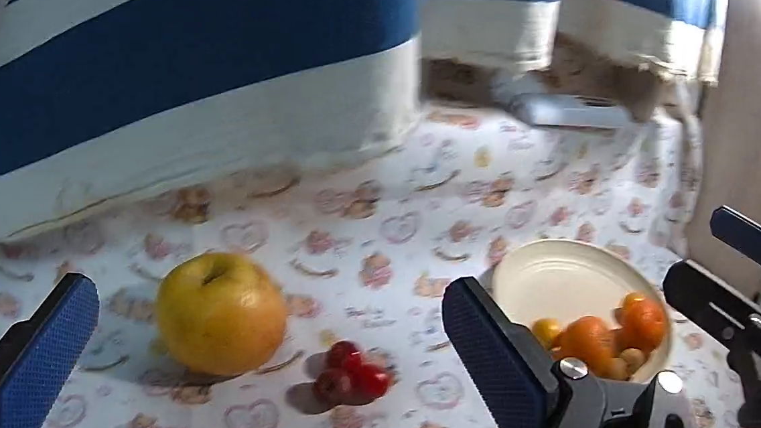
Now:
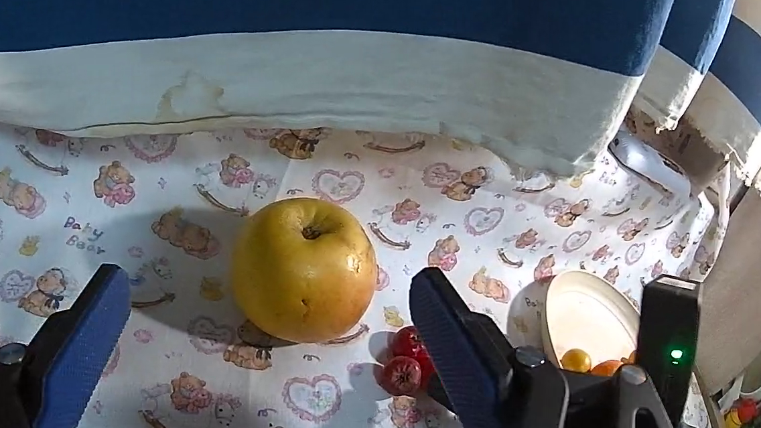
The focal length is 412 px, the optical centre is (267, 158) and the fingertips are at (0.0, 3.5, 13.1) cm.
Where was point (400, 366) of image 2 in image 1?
[328, 378]
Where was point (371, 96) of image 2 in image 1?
[190, 157]
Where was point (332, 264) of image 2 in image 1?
[223, 301]
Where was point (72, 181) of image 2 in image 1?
[38, 284]
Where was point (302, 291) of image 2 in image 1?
[202, 329]
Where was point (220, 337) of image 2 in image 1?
[166, 383]
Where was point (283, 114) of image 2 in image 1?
[136, 190]
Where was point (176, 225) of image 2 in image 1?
[125, 302]
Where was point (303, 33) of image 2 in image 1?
[123, 128]
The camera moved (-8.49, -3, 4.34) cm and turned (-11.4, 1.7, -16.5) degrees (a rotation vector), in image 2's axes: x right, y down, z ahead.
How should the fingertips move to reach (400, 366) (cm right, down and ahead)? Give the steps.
Match in image 1: (328, 378)
Lens distortion: too large to triangulate
Depth by eye ≈ 22.0 cm
Right of the camera ≈ 8.2 cm
Down from the camera ≈ 12.7 cm
From the fingertips = (right, down, depth) − fingertips = (8.2, 12.7, 22.0) − (0.0, 3.5, 13.1) = (8.2, 9.2, 8.9) cm
Between the fingers? no
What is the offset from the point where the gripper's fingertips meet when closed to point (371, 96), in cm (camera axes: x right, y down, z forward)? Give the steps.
Match in image 1: (190, 157)
Lens distortion: small
With the camera's turn undone = (190, 157) rotated by (11.4, -1.7, 16.5) degrees = (191, 50)
Disparity in x = 191 − 371 = -180 px
Pixels from centre = 191 − 267 = -76 px
Depth = (focal length × move right − pixels from centre × move ahead) ÷ disparity = (412 × (-8.49) − (-76) × 4.34) ÷ (-180) = (-3497.88 − (-329.84)) ÷ (-180) = -3168.04 ÷ (-180) = 17.6 cm
Right of the camera ≈ 4.6 cm
Down from the camera ≈ -2.7 cm
From the fingertips = (right, down, depth) − fingertips = (4.6, -2.7, 17.6) − (0.0, 3.5, 13.1) = (4.6, -6.2, 4.5) cm
Between the fingers? no
